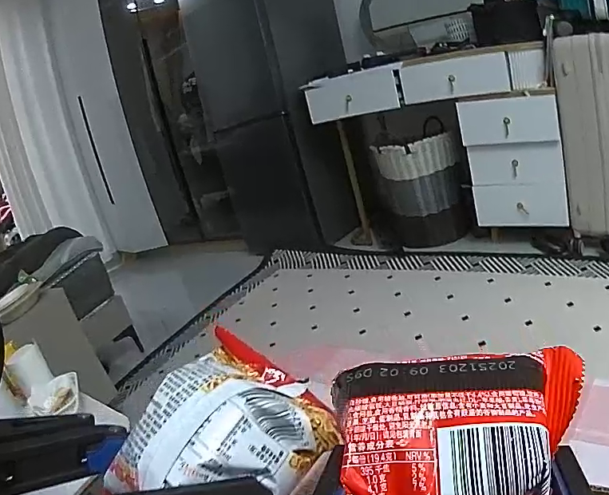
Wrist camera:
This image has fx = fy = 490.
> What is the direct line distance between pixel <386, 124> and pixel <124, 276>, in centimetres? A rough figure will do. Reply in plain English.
Between pixel <386, 124> and pixel <124, 276>, the distance is 238cm.
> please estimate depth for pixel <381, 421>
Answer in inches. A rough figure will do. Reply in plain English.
The distance from the camera to pixel <381, 421> is 4in.
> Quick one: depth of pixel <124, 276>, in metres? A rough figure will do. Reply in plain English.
The range from the camera to pixel <124, 276> is 3.67m.
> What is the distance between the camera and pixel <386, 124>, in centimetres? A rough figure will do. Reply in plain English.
The camera is separated from pixel <386, 124> by 231cm.
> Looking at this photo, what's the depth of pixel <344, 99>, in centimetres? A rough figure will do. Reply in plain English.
The distance from the camera to pixel <344, 99> is 226cm.
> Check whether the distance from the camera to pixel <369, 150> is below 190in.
Yep
